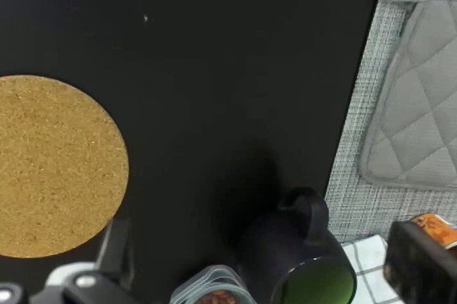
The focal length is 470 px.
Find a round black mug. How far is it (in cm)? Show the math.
Location: (283, 253)
Edges: (248, 291), (338, 242)
Apparent size = √((338 - 248)² + (291 - 242)²) = 102 px
Physical size ≈ 10.0 cm
Depth = focal length × physical size / apparent size = 470 × 10.0 / 102 = 46.1 cm
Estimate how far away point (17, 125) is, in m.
0.422
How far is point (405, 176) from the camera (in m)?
0.540
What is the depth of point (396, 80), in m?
0.482
